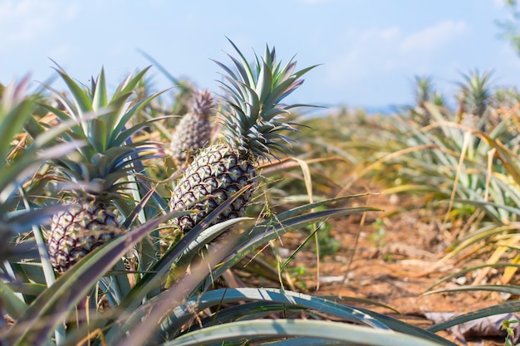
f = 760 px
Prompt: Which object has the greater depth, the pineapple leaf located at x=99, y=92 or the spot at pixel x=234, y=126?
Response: The spot at pixel x=234, y=126.

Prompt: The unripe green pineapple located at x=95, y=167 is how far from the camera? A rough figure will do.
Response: 129 centimeters.

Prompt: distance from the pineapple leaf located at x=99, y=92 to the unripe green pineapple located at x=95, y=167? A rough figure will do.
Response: 13 centimeters.

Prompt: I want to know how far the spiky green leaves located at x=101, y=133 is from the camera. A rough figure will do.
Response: 128 centimeters.

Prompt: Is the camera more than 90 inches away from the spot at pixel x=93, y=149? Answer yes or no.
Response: No.

